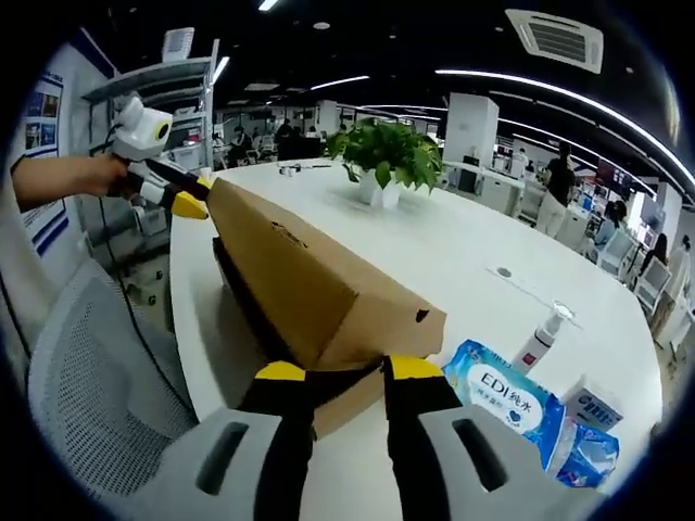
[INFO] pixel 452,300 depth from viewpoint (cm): 35.6
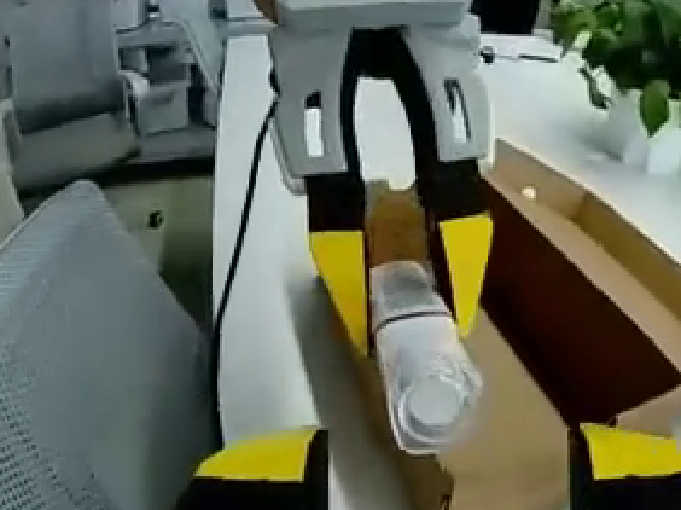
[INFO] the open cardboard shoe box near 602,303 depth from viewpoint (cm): 30.3
